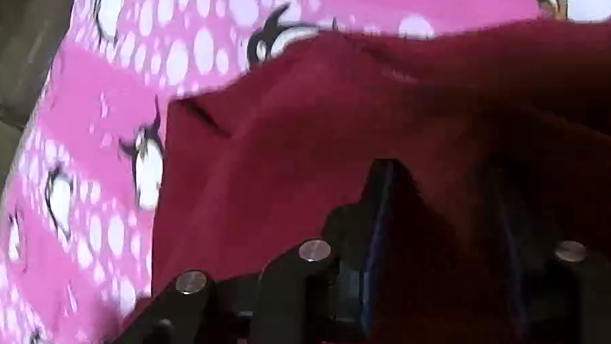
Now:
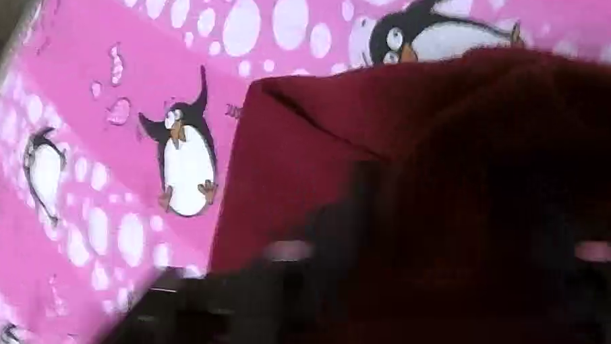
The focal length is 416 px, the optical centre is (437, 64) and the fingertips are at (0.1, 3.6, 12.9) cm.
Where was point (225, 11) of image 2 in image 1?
[166, 53]
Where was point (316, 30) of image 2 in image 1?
[219, 55]
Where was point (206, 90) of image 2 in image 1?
[158, 113]
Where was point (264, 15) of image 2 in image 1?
[188, 50]
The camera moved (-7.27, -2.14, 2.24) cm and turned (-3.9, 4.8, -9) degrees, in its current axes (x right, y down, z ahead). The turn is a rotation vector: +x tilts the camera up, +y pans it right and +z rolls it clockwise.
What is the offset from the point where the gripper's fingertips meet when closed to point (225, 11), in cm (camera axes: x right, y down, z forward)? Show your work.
Match in image 1: (166, 53)
Lens distortion: too large to triangulate
Depth ≈ 15.7 cm
Right of the camera ≈ -8.9 cm
Down from the camera ≈ -2.2 cm
From the fingertips = (right, down, depth) − fingertips = (-8.9, -2.2, 15.7) − (0.1, 3.6, 12.9) = (-9.0, -5.8, 2.8) cm
Would closing now pinch that exact spot? no
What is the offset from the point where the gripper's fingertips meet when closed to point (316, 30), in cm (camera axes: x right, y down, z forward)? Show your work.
Match in image 1: (219, 55)
Lens distortion: too large to triangulate
Depth ≈ 14.6 cm
Right of the camera ≈ -4.4 cm
Down from the camera ≈ -1.2 cm
From the fingertips = (right, down, depth) − fingertips = (-4.4, -1.2, 14.6) − (0.1, 3.6, 12.9) = (-4.5, -4.8, 1.7) cm
Would closing now pinch that exact spot? no
